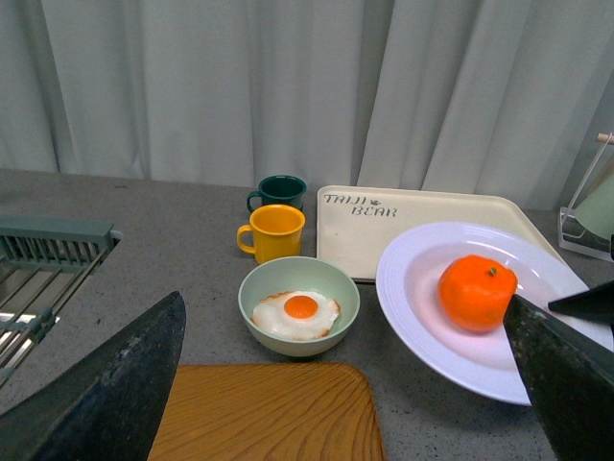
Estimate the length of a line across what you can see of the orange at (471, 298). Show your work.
Physical size ≈ 7.4 cm
Edge pixels: (461, 325), (487, 258)
Size in the image = √((487 - 461)² + (325 - 258)²) = 72 px
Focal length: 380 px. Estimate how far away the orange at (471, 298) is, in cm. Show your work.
Depth = focal length × physical size / size in the image = 380 × 7.4 / 72 = 39.1 cm
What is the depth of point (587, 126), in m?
0.642
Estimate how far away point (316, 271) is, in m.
0.477
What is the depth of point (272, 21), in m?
0.593
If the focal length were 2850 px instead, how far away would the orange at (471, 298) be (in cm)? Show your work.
Depth = focal length × physical size / size in the image = 2850 × 7.4 / 72 = 292.9 cm
